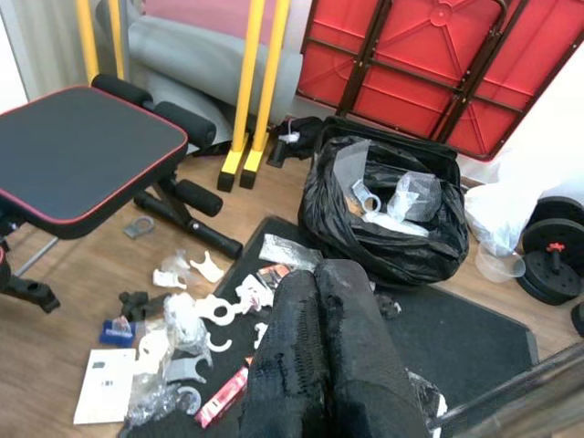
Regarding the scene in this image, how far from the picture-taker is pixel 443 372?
36.88 inches

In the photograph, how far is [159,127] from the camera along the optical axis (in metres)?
0.683

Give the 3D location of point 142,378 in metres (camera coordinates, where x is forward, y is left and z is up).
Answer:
(0.753, 0.312, -0.333)

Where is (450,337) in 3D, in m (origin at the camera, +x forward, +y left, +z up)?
(1.024, -0.433, -0.337)

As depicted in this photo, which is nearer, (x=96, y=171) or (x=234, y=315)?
(x=96, y=171)

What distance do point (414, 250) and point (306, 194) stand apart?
330 millimetres

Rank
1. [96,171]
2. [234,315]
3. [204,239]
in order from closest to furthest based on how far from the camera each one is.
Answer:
[96,171] < [234,315] < [204,239]

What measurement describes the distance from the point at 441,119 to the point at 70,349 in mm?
1312

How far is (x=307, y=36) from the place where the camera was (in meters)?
1.277

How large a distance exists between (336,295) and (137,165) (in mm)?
592

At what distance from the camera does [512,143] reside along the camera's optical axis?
1.354 meters

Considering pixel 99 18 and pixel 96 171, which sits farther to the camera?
pixel 99 18

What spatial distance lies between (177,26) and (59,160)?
0.777m

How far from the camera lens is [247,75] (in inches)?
44.86

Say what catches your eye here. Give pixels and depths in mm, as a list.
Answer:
- black rubbish bag [383,220]: 1073 mm
- red wrapper [224,397]: 743 mm
- red folded table [411,64]: 1248 mm
- white card [101,388]: 726 mm

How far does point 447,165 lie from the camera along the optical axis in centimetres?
116.0

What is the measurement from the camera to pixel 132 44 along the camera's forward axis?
1113mm

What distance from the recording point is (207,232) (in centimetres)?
102.6
